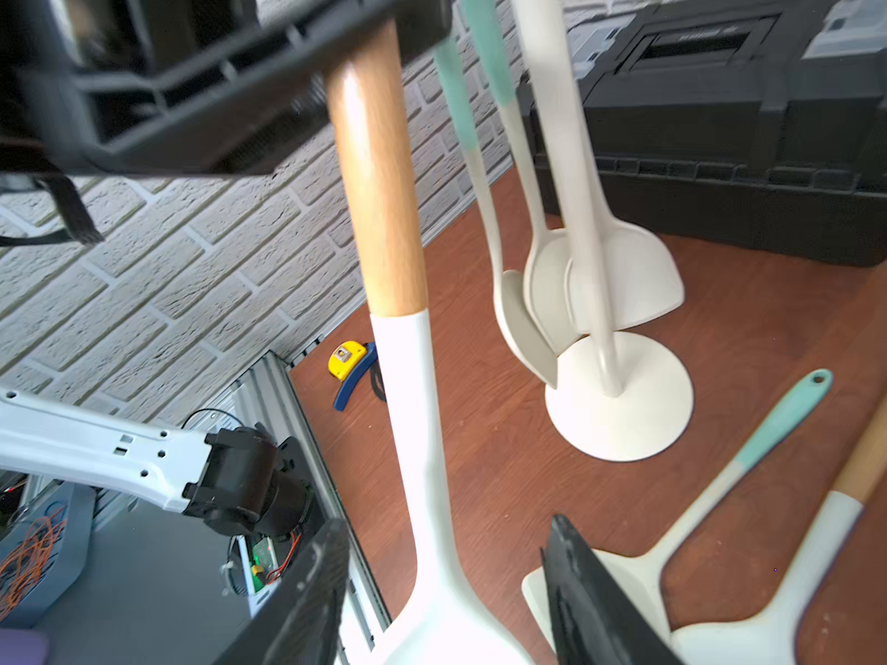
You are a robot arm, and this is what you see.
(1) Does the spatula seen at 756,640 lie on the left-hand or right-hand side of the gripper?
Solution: right
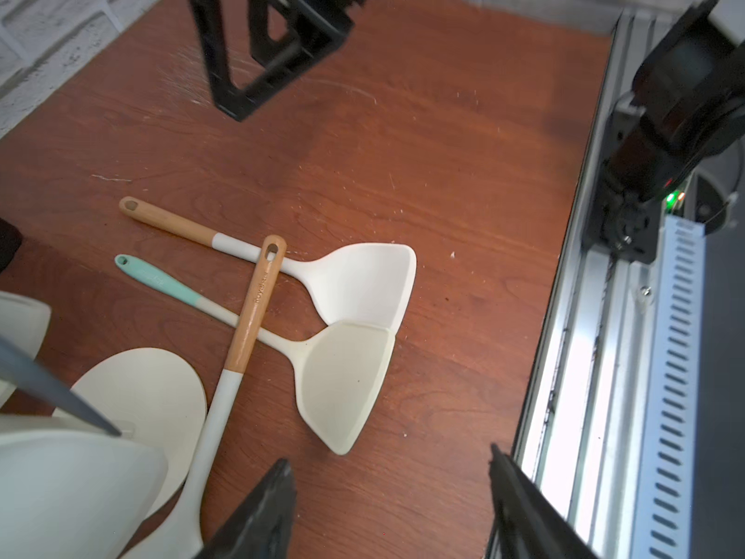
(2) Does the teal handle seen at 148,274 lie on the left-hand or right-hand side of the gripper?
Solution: left
